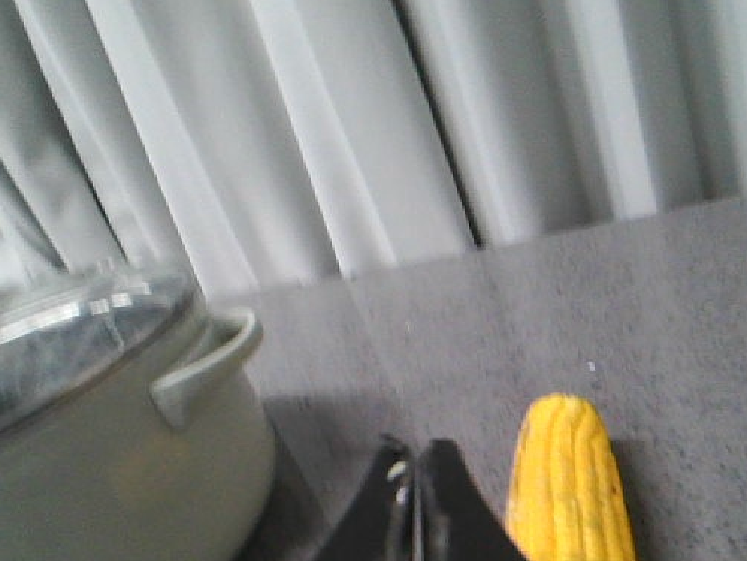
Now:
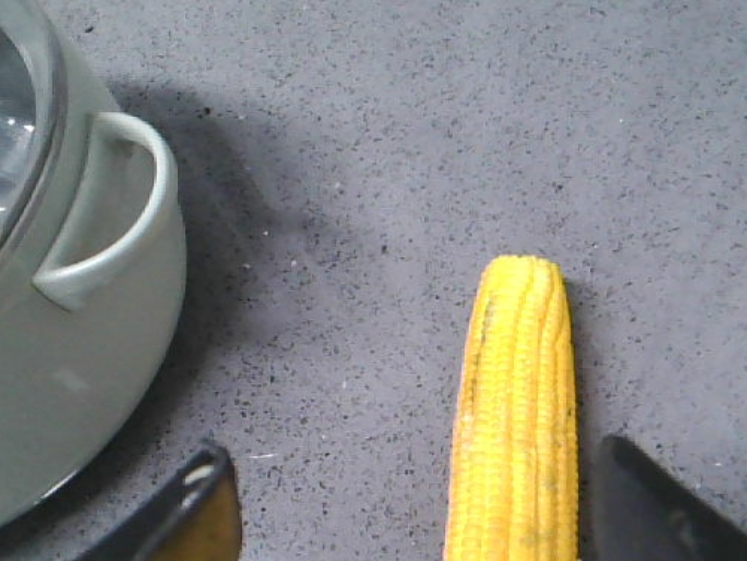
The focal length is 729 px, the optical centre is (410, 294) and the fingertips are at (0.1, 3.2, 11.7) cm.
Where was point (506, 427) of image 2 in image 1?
[546, 490]
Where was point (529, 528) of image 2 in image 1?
[574, 555]
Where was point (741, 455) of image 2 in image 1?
out of view
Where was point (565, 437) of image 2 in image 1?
[610, 503]
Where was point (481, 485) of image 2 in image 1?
[526, 534]
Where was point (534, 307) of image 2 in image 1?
[566, 418]
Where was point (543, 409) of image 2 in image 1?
[582, 478]
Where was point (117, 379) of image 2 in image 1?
[205, 527]
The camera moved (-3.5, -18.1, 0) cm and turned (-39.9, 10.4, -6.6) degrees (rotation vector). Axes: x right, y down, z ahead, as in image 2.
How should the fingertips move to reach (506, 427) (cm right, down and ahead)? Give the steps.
Same point in image 1: (546, 490)
Lens distortion: small
Without the rotation = (546, 490) rotated by (39.9, -10.4, 6.6) degrees = (418, -35)
Shift in y = -35 - 427 = -462 px
Pixels from centre = -35 - 294 = -329 px
Depth = (focal length * move down - pixels from centre * move ahead) / shift = (729 * (-18.1) - (-329) * 0) / (-462) = (-13194.9 - 0) / (-462) = -13194.9 / (-462) = 28.6 cm
Right of the camera = (x - centre x) * depth / focal length = (506 - 410) * 28.6 / 729 = 3.8 cm
Down from the camera = (y - centre y) * depth / focal length = (427 - 294) * 28.6 / 729 = 5.2 cm
From the fingertips = (right, down, depth) - fingertips = (3.8, 5.2, 28.6) - (0.1, 3.2, 11.7) = (3.7, 2.0, 16.9) cm
Between the fingers? no
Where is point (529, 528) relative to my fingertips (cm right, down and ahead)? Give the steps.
Same point in image 1: (574, 555)
Lens distortion: small
Without the rotation = (574, 555) rotated by (39.9, -10.4, 6.6) degrees = (434, 35)
Shift in y = 35 - 528 = -493 px
Pixels from centre = 35 - 294 = -259 px
Depth = (focal length * move down - pixels from centre * move ahead) / shift = (729 * (-18.1) - (-259) * 0) / (-493) = (-13194.9 - 0) / (-493) = -13194.9 / (-493) = 26.8 cm
Right of the camera = (x - centre x) * depth / focal length = (529 - 410) * 26.8 / 729 = 4.4 cm
Down from the camera = (y - centre y) * depth / focal length = (528 - 294) * 26.8 / 729 = 8.6 cm
From the fingertips = (right, down, depth) - fingertips = (4.4, 8.6, 26.8) - (0.1, 3.2, 11.7) = (4.3, 5.4, 15.1) cm
Between the fingers? no
